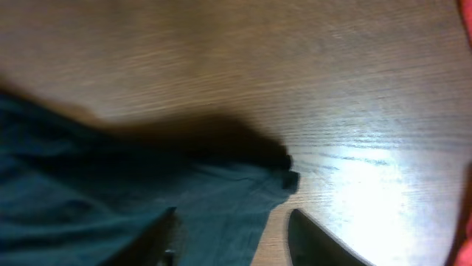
how far in front of the tool tip is the dark garment at (92, 187), along the approach
Answer in a sentence. Only counting the approach direction, the dark garment at (92, 187) is forward of the fingertip plane by 4 inches.
How far must the arm move sideways so the gripper is aligned with the dark garment at (92, 187)? Answer in a sentence. The lateral offset of the dark garment at (92, 187) from the gripper fingertips is 5 inches to the left.
